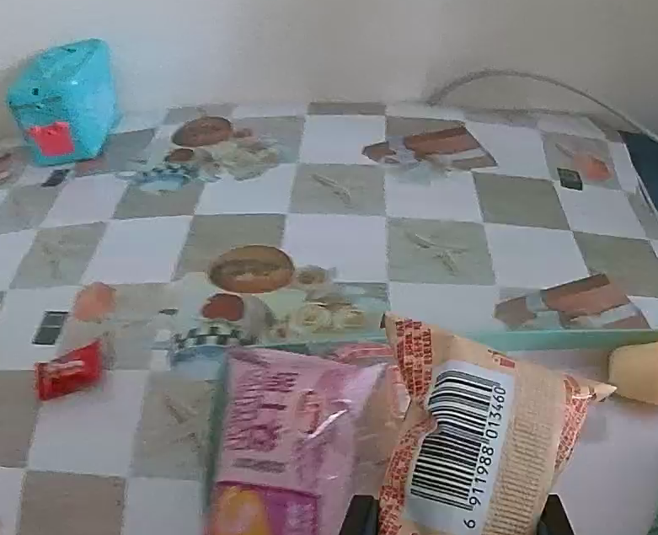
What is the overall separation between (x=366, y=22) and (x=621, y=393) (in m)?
0.346

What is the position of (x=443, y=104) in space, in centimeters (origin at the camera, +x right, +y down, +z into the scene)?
(9.6, -15.0, 44.8)

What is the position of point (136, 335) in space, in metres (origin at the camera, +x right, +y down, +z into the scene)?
(-0.111, 0.034, 0.282)

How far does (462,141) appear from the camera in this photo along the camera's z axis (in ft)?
1.331

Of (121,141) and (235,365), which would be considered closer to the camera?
(235,365)

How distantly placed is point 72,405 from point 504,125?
38.2 cm

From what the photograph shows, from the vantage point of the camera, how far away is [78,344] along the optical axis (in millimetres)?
280

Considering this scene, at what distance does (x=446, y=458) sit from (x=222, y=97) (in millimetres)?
424

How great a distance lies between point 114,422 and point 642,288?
1.085ft

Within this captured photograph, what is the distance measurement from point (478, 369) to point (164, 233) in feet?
0.896

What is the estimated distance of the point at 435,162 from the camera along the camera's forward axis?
0.390 meters

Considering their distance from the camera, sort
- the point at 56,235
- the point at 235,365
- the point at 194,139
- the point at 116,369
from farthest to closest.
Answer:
the point at 194,139
the point at 56,235
the point at 116,369
the point at 235,365

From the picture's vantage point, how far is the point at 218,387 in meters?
0.258

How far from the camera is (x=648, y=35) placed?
377mm

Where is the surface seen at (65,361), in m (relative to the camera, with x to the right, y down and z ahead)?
(-0.148, 0.042, 0.257)

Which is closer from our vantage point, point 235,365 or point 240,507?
point 240,507

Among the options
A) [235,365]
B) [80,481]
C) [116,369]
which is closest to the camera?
[235,365]

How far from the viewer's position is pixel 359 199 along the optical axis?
357mm

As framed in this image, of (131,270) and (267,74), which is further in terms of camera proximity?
(267,74)

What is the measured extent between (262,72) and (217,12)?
7.1 cm

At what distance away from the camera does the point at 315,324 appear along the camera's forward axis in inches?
11.15

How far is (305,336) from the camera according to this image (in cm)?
27.9

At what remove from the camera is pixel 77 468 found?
228mm
